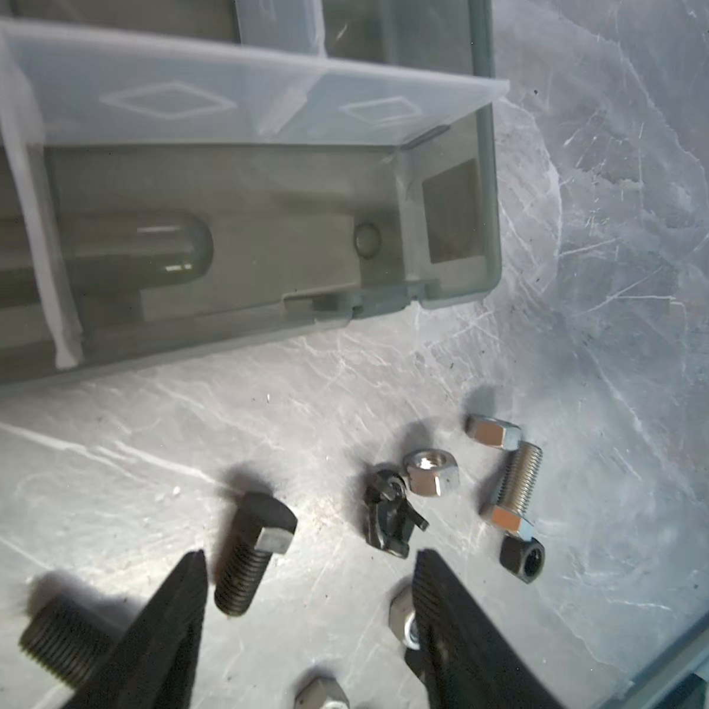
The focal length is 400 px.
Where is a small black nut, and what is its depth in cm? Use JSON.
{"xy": [521, 555], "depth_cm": 23.7}
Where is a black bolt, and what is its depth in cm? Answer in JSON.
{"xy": [264, 523], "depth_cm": 14.7}
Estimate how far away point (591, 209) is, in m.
0.261
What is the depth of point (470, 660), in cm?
7.0
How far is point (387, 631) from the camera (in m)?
0.210
